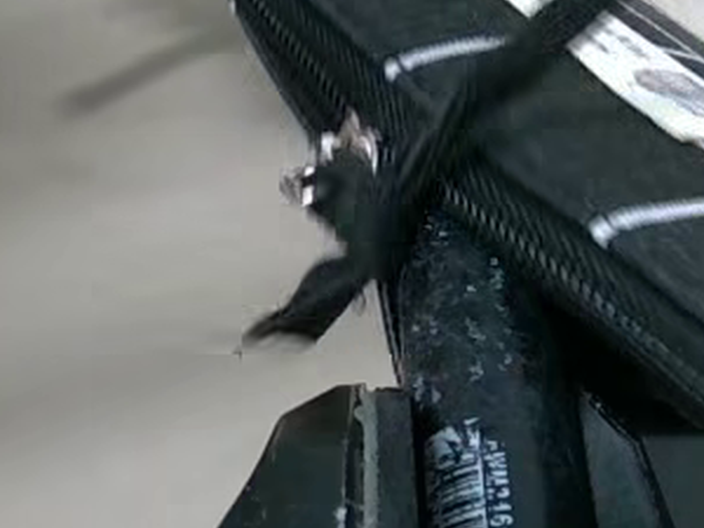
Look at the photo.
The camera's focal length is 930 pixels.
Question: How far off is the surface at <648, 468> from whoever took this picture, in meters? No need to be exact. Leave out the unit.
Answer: 0.07

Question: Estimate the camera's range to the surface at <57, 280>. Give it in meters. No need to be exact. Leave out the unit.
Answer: 0.22

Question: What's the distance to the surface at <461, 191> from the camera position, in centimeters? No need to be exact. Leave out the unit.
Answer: 10

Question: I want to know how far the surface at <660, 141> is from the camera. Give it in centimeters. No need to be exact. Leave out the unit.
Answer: 11

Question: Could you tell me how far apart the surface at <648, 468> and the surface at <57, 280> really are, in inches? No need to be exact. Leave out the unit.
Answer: 7

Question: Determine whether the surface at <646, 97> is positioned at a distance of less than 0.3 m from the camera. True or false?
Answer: True

